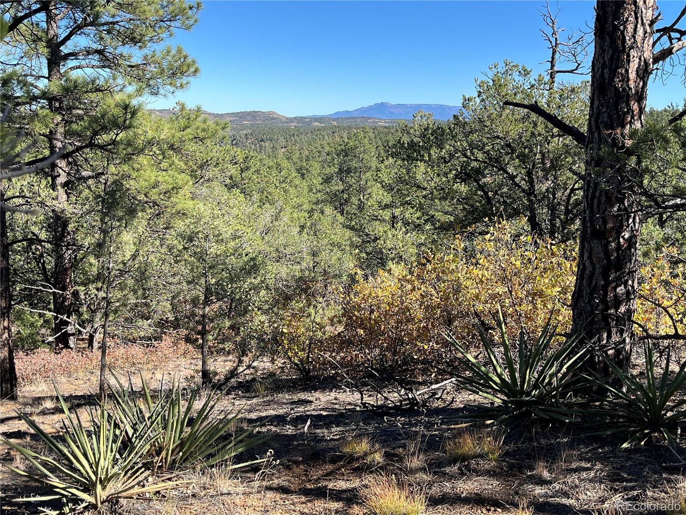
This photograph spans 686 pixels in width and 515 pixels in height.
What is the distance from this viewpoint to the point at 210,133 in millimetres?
13375

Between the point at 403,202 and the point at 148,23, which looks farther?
the point at 403,202

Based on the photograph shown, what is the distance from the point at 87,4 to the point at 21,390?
7396 millimetres

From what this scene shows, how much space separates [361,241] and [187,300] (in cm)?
942

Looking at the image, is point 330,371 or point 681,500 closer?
point 681,500

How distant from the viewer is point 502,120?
376 inches

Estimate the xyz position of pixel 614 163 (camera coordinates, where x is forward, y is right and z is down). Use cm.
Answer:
(322, 199, -69)

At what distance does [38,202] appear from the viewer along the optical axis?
8.98 meters

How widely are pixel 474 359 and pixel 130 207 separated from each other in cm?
589

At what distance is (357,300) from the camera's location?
766 cm

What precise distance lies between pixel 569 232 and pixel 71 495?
10278mm

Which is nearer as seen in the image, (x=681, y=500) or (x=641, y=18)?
(x=681, y=500)

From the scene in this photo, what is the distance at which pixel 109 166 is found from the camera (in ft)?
28.6

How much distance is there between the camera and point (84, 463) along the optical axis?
2906 millimetres

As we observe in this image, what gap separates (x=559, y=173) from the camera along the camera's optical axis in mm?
9906

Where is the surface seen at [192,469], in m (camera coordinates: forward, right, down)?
(3.38, -1.16, 1.63)

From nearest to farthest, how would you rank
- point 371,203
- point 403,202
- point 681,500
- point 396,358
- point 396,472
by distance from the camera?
1. point 681,500
2. point 396,472
3. point 396,358
4. point 403,202
5. point 371,203

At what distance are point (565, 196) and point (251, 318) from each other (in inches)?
305

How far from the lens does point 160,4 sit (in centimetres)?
832

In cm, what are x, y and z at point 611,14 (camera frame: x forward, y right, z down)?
(372, 227, -205)

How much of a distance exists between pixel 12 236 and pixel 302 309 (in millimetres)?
8653

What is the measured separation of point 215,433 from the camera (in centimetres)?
359

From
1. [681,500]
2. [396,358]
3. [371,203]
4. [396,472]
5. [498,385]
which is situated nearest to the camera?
[681,500]
